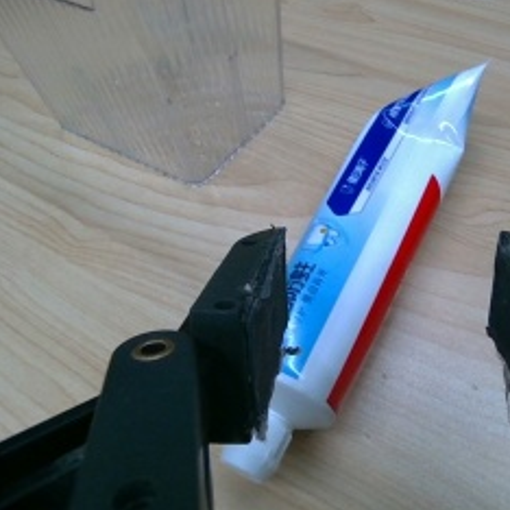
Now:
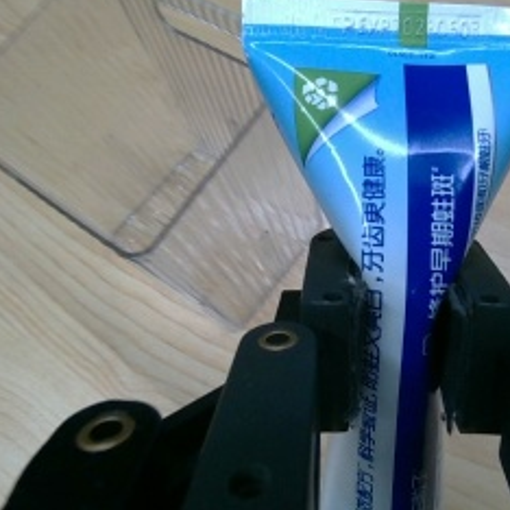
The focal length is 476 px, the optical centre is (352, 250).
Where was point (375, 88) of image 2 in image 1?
out of view
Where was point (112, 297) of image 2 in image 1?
[63, 167]
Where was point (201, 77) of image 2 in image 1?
out of view
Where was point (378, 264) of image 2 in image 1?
moved
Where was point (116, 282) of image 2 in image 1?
[68, 155]
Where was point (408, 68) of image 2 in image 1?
out of view
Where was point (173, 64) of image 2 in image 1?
out of view
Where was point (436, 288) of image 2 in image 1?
moved
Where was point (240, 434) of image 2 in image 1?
on the gripper
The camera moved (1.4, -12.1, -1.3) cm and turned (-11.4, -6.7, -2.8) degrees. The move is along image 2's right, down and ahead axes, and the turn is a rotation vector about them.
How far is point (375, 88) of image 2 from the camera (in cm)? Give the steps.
Same point in image 1: out of view, so can't triangulate
Depth by eye ≈ 7.0 cm
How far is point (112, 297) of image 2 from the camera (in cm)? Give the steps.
Same point in image 1: (63, 167)
Lens distortion: small
With the camera's turn undone = (63, 167) rotated by (11.4, 6.7, 2.8) degrees = (127, 60)
Shift in y = 60 − 297 = -237 px
Pixels from centre = 60 − 250 = -190 px
Depth = (focal length × move down − pixels from centre × move ahead) ÷ shift = (476 × (-12.1) − (-190) × (-1.3)) ÷ (-237) = (-5759.6 − 247) ÷ (-237) = -6006.6 ÷ (-237) = 25.3 cm
